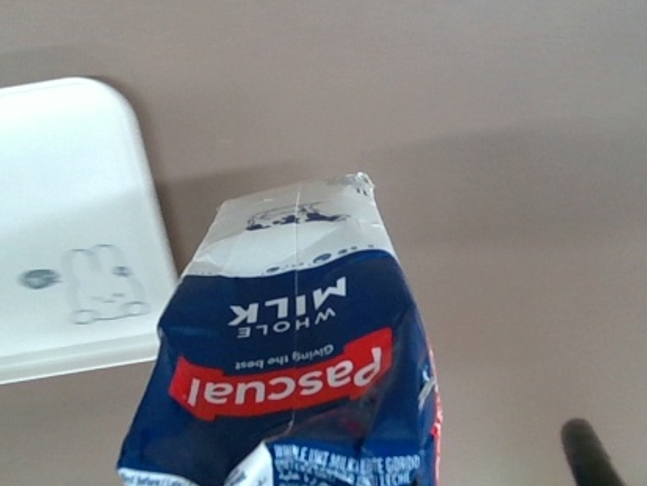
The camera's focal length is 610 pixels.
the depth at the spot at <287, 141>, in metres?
The depth is 0.442 m.
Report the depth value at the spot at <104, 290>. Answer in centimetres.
Its depth is about 46.9 cm.
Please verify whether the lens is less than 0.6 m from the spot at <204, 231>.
Yep.
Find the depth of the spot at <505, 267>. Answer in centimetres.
It's 49.0 cm away.
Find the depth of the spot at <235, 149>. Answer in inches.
About 17.4 in.
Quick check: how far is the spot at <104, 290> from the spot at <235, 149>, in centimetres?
Best guess: 15.1 cm.
